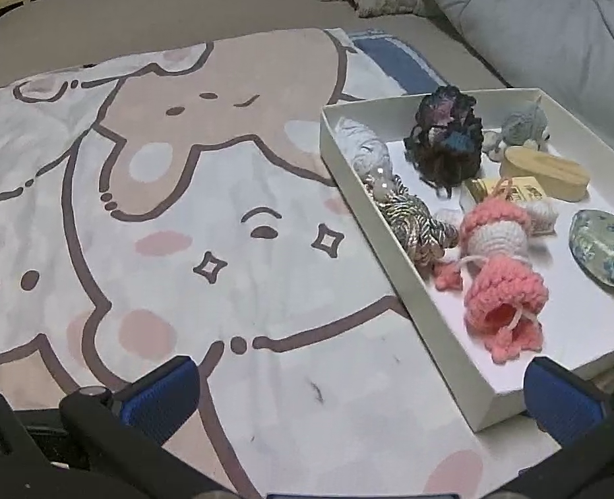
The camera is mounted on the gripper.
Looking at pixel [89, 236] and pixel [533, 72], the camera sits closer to pixel [89, 236].
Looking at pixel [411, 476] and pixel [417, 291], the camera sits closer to pixel [411, 476].
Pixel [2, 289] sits 14 in from the camera.
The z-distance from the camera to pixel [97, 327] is 13 in.
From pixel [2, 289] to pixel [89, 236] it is 4 in.
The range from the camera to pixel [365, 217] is 15 in.
